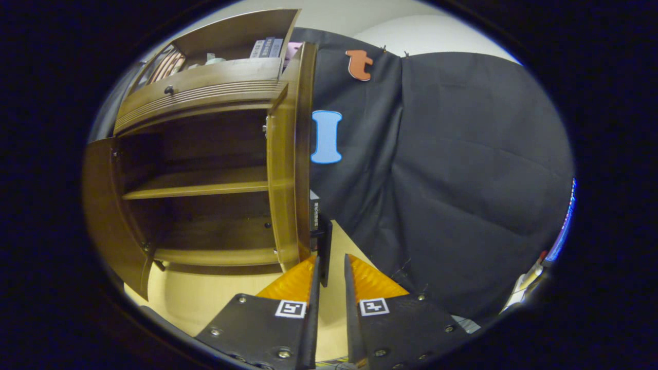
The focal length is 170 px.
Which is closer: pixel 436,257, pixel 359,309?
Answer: It looks like pixel 359,309 is nearer.
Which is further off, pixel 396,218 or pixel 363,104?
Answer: It would be pixel 396,218.
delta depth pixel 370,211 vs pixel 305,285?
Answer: 97.2cm, approximately.
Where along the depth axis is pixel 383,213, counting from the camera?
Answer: Somewhere near 107.8cm.
